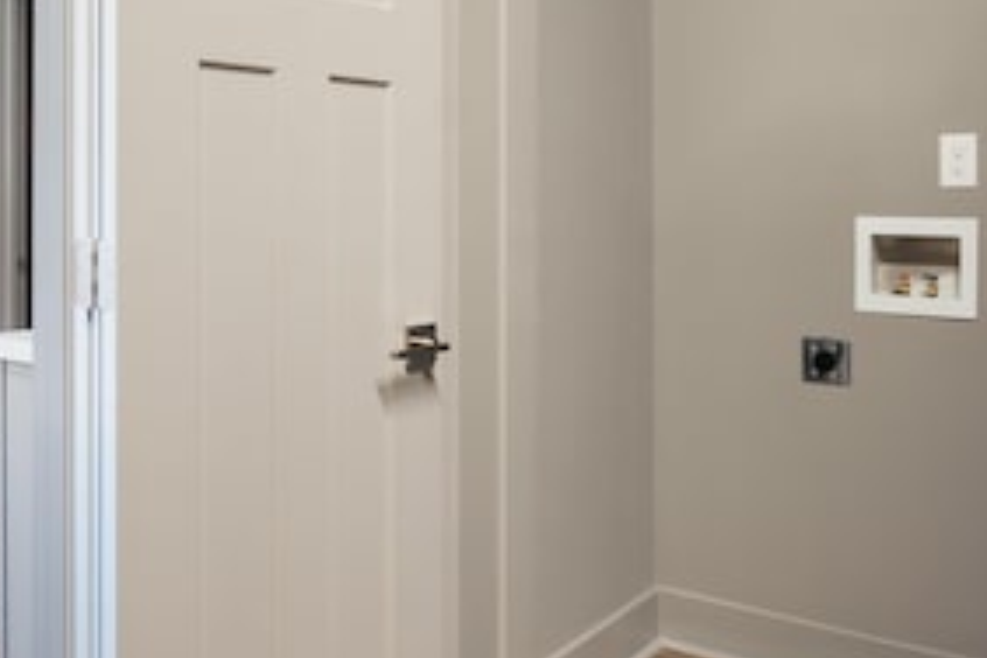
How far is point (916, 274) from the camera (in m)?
2.438
